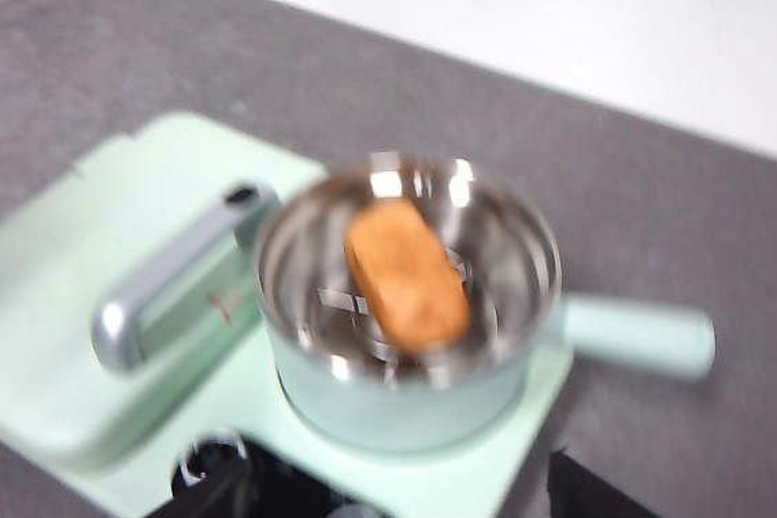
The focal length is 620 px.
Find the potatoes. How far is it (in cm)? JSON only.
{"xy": [407, 273], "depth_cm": 32.0}
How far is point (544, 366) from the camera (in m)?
0.382
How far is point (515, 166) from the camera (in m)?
0.580
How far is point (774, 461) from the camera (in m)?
0.407
